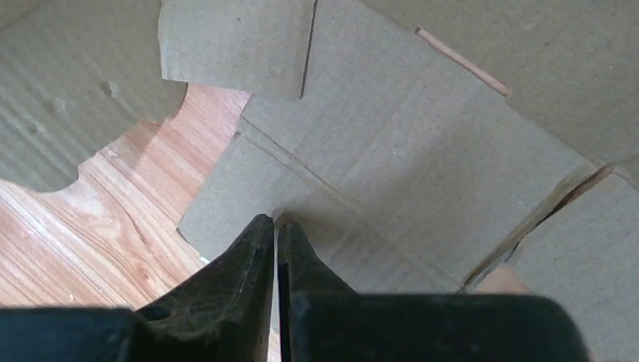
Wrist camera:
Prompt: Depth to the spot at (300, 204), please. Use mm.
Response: I'd say 151 millimetres.

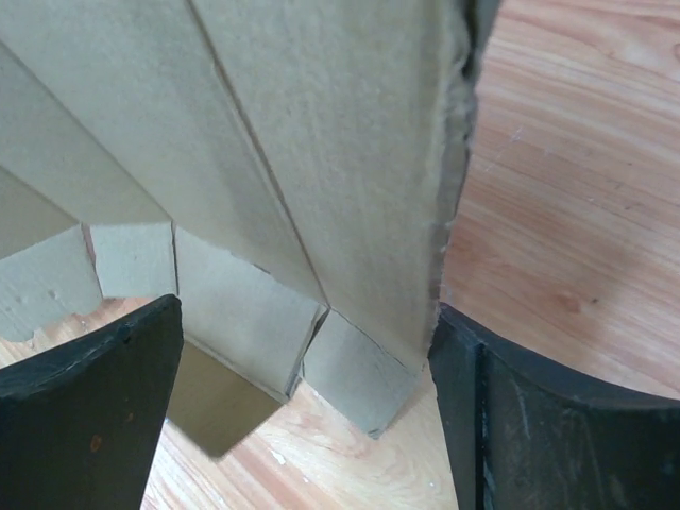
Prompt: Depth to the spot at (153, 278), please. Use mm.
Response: I'd say 231 millimetres.

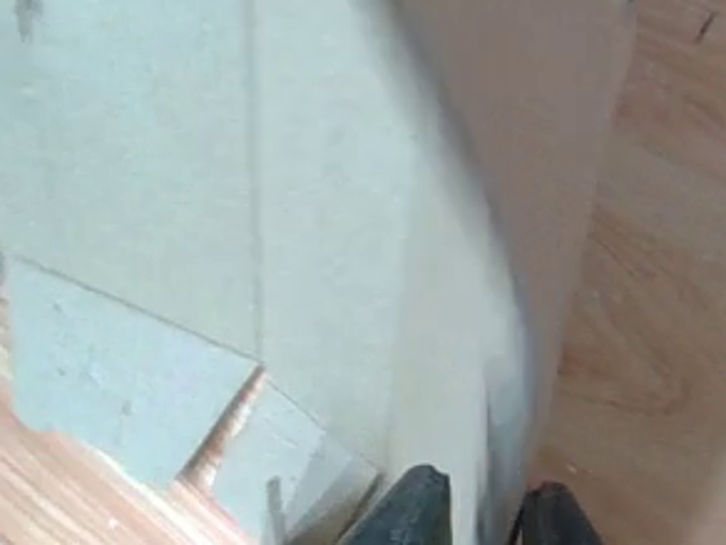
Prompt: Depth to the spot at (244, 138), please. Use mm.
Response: I'd say 283 millimetres.

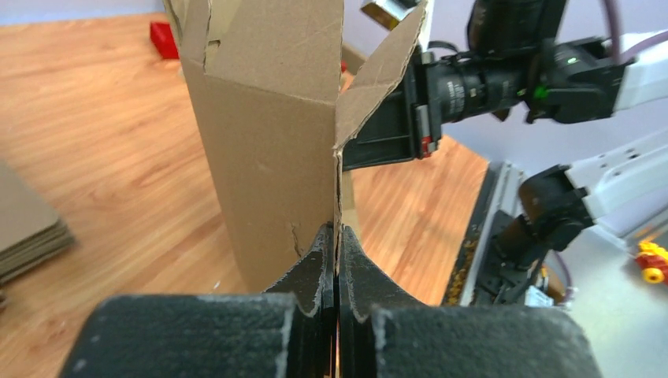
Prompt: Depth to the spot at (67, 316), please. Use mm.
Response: I'd say 269 millimetres.

